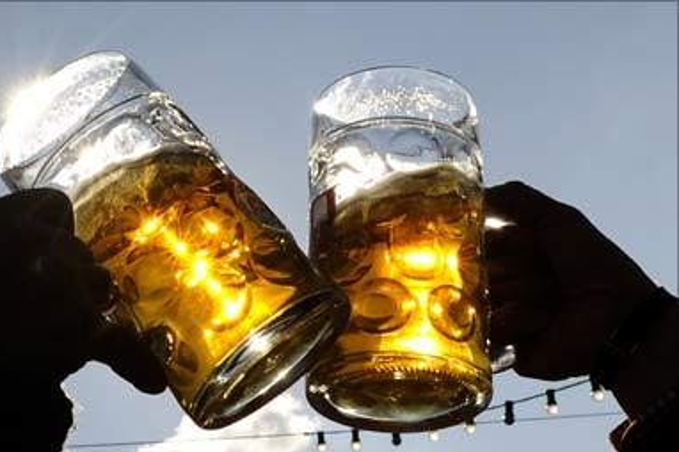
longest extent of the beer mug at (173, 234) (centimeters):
18.5
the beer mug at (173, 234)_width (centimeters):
8.9
